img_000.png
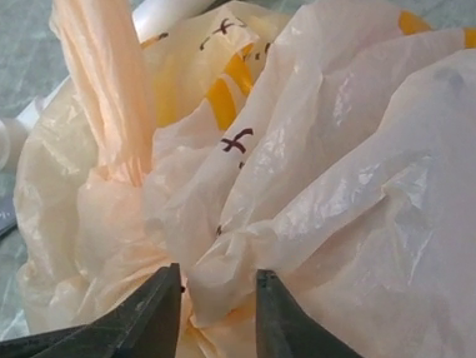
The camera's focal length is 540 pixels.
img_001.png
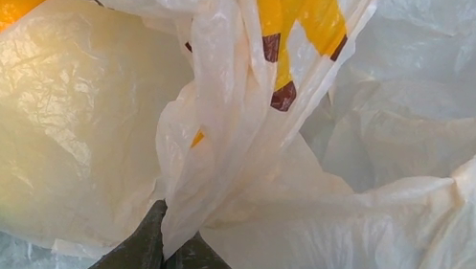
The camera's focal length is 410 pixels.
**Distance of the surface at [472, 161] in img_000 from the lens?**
~5.4 in

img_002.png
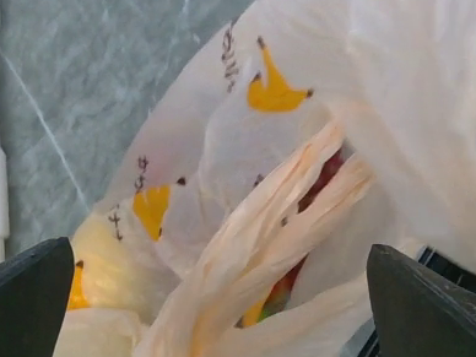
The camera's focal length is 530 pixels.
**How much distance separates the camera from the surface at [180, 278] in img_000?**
~5.9 in

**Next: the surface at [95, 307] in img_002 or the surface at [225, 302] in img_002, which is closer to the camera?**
The surface at [225, 302] in img_002

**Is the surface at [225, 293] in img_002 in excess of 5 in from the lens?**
Yes

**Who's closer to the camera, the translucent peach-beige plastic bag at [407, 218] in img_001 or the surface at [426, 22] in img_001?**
The translucent peach-beige plastic bag at [407, 218] in img_001

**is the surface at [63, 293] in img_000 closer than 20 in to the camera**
Yes

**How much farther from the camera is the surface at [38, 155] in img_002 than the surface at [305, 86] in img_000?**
11.0 in

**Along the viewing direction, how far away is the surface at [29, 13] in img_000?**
~14.1 in

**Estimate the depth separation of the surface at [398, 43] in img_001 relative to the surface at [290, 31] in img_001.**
~6.4 in

